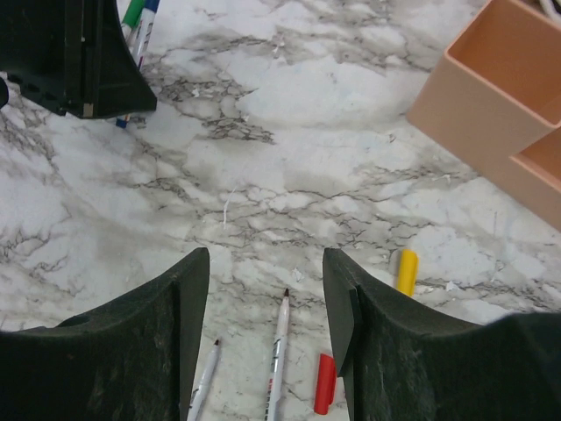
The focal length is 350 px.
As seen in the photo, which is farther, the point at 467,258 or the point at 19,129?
the point at 19,129

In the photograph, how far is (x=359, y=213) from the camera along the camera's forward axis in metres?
0.29

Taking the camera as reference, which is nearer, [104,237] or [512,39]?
[512,39]

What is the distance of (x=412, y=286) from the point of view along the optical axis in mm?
268

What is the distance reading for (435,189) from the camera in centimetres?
29.1

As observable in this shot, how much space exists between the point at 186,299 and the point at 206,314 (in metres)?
0.18

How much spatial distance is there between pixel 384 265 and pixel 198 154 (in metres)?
0.19

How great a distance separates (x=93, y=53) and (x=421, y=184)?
26.4 centimetres

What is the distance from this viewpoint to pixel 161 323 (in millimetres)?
87

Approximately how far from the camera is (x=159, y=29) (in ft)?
1.12

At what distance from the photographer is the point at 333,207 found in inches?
11.51

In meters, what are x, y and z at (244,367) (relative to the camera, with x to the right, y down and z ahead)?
(-0.029, 0.121, 0.269)

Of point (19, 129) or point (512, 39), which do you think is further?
point (19, 129)

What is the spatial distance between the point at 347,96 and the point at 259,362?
24.1cm

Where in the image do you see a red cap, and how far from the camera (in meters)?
(324, 383), 0.255 meters

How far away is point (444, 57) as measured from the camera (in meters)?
0.22

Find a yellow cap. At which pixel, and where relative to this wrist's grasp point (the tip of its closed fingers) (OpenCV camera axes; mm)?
(405,271), offset (103, 28, 120)

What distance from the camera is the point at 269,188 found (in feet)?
0.98

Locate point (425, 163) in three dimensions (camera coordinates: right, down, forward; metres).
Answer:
(0.124, -0.042, 0.296)
